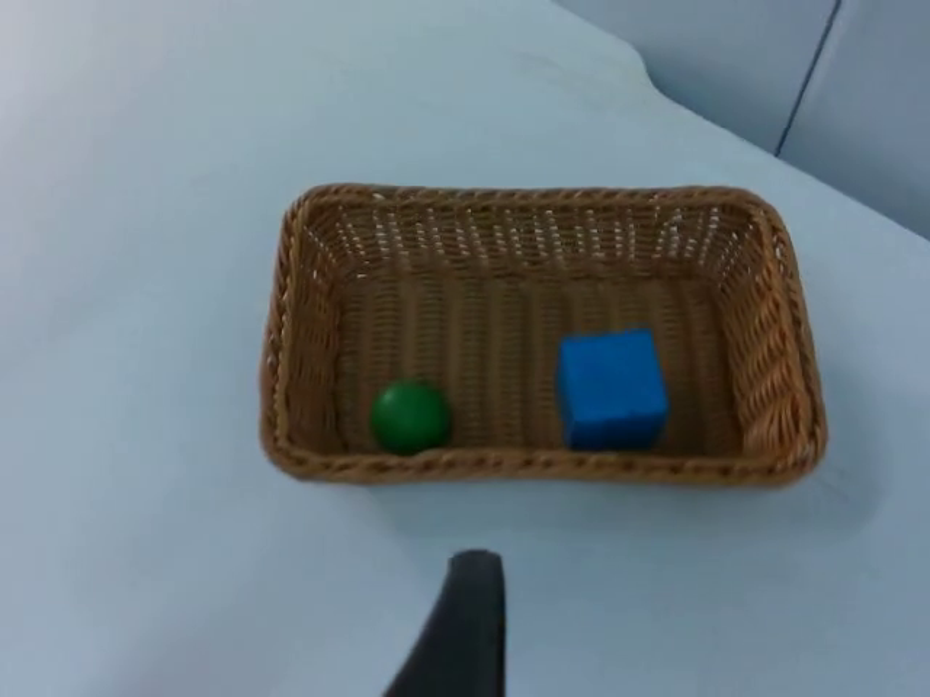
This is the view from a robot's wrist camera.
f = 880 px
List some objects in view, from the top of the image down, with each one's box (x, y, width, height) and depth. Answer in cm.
- brown wicker basket: [262, 184, 565, 300]; 55.7 cm
- blue cube: [557, 330, 111, 120]; 46.4 cm
- green ball: [371, 380, 81, 75]; 47.3 cm

